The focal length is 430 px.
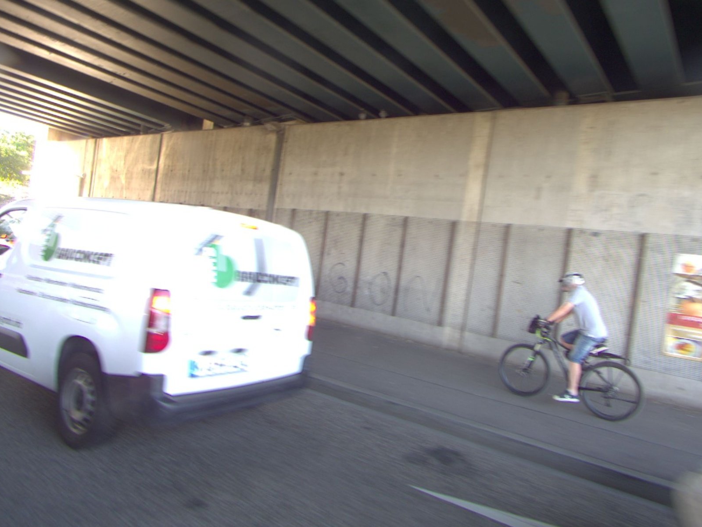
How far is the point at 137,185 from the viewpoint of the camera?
1512cm

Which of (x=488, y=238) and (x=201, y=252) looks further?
(x=488, y=238)

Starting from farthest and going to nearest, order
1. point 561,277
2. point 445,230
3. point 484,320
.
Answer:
1. point 445,230
2. point 484,320
3. point 561,277

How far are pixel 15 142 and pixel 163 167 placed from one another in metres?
78.0

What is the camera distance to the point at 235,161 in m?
12.3

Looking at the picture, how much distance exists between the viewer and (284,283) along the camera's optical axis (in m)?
3.83

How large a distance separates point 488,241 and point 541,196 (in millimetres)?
1174

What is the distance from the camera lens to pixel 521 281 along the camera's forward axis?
296 inches

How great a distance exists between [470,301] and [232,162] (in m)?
7.75

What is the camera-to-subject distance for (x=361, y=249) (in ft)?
31.2

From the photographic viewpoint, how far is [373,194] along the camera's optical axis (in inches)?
374

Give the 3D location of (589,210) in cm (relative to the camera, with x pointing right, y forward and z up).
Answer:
(396, 698, 85)

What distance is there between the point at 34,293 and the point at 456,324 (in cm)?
651

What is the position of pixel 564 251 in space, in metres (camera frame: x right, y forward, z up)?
(3.64, 7.15, 0.19)

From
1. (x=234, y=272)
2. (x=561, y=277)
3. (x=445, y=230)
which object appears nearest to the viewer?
(x=234, y=272)

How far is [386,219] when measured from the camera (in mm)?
9267

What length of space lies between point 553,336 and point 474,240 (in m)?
2.88

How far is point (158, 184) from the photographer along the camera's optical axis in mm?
14460

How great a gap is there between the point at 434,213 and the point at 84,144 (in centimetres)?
1533

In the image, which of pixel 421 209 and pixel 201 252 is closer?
pixel 201 252

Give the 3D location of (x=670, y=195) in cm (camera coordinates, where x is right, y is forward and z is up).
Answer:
(487, 635, 100)

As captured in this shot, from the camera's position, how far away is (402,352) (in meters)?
7.56

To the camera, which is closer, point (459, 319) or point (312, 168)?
point (459, 319)
